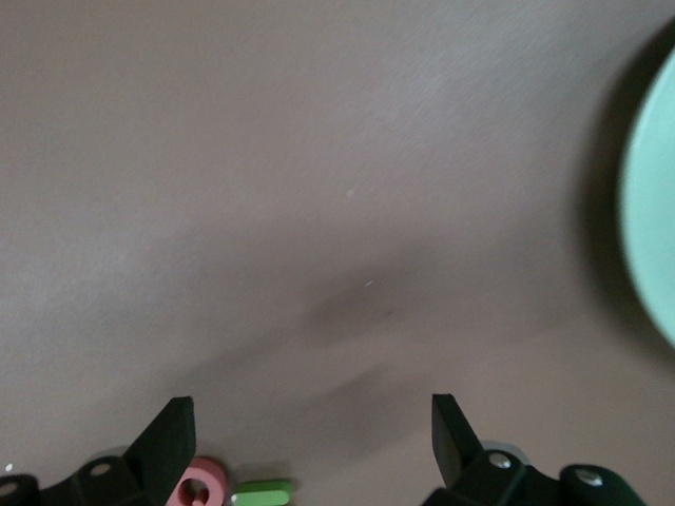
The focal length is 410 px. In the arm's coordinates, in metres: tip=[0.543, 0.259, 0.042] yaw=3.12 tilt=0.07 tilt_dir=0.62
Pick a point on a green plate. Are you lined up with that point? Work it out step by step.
Green plate: pixel (648, 171)
Going straight down, the gripper lands at: (323, 355)
Error right in the image ≈ 0.149 m
Error up in the image ≈ 0.092 m
Image right, in the arm's axes = (cos(yaw), sin(yaw)) = (cos(3.12), sin(3.12)) = (-1.000, 0.022)
Image up, in the arm's axes = (-sin(yaw), cos(yaw)) = (-0.022, -1.000)
Move = error right × image right + error up × image up = 0.149 × (-1.000, 0.022) + 0.092 × (-0.022, -1.000) = (-0.151, -0.089) m
Goal = tip + move = (0.543, 0.259) + (-0.151, -0.089) = (0.392, 0.170) m
Length of the move = √((-0.151)² + (-0.089)²) = 0.175 m
Lined up (within 0.02 m)? 0.175 ≥ 0.02, so no
